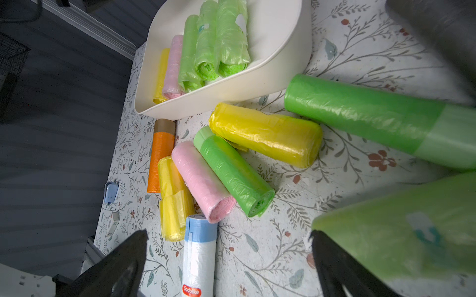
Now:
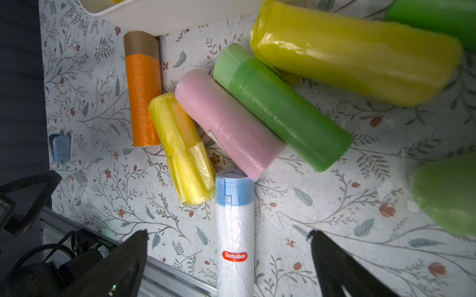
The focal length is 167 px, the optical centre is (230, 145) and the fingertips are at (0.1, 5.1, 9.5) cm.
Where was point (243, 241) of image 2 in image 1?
[198, 276]
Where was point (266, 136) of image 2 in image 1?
[216, 187]
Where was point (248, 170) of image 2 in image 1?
[203, 212]
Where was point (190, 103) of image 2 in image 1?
[177, 162]
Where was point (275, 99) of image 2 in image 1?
[222, 161]
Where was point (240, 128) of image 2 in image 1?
[200, 180]
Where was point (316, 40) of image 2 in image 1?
[238, 126]
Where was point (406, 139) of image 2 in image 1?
[318, 195]
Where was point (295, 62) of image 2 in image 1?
[233, 137]
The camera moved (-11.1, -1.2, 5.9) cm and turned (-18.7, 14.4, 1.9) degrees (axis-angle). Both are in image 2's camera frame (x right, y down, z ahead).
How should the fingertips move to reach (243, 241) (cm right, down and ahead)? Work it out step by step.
Same point in image 1: (198, 276)
Lens distortion: small
With the camera's turn undone = (198, 276) rotated by (18.7, -14.4, -1.9) degrees = (164, 211)
Shift in x = 164 − 243 = -79 px
Pixels from centre = 164 − 230 = -66 px
Depth = (focal length × move right − pixels from centre × move ahead) ÷ shift = (167 × (-11.1) − (-66) × 5.9) ÷ (-79) = (-1853.7 − (-389.4)) ÷ (-79) = -1464.3 ÷ (-79) = 18.5 cm
Right of the camera ≈ 1.4 cm
Down from the camera ≈ 9.9 cm
Offset = (right, down, depth) − fingertips = (1.4, 9.9, 18.5) − (0.1, 5.1, 9.5) = (1.3, 4.8, 9.0) cm
Between the fingers? no
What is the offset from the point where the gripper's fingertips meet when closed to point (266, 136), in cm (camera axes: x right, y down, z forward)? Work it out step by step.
Same point in image 1: (216, 187)
Lens distortion: small
With the camera's turn undone = (216, 187) rotated by (18.7, -14.4, -1.9) degrees = (173, 133)
Shift in x = 173 − 266 = -93 px
Pixels from centre = 173 − 230 = -57 px
Depth = (focal length × move right − pixels from centre × move ahead) ÷ shift = (167 × (-11.1) − (-57) × 5.9) ÷ (-93) = (-1853.7 − (-336.3)) ÷ (-93) = -1517.4 ÷ (-93) = 16.3 cm
Right of the camera = (x − centre x) × depth ÷ focal length = (266 − 230) × 16.3 ÷ 167 = 3.5 cm
Down from the camera = (y − centre y) × depth ÷ focal length = (136 − 145) × 16.3 ÷ 167 = -0.9 cm
Offset = (right, down, depth) − fingertips = (3.5, -0.9, 16.3) − (0.1, 5.1, 9.5) = (3.4, -6.0, 6.8) cm
Between the fingers? no
